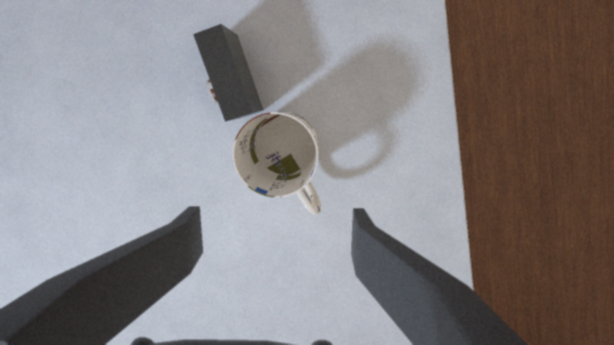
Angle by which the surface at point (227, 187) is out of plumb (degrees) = 90
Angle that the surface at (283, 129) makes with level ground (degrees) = 0
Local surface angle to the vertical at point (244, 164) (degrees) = 2
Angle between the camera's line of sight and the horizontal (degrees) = 78
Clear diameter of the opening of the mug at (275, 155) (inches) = 3.1
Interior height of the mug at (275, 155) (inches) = 3.3
